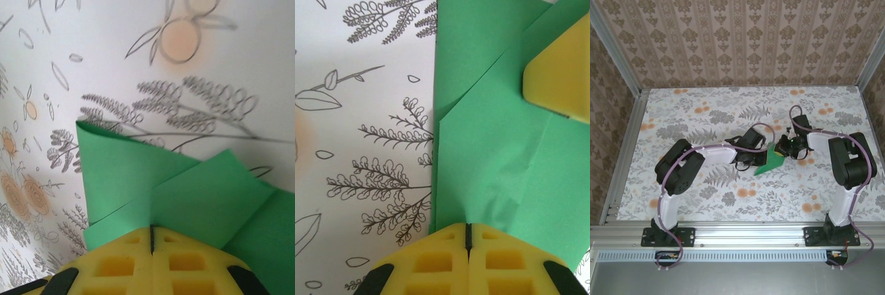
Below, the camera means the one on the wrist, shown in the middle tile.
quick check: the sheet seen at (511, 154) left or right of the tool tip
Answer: right
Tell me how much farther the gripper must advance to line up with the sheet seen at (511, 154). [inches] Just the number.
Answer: 0.8
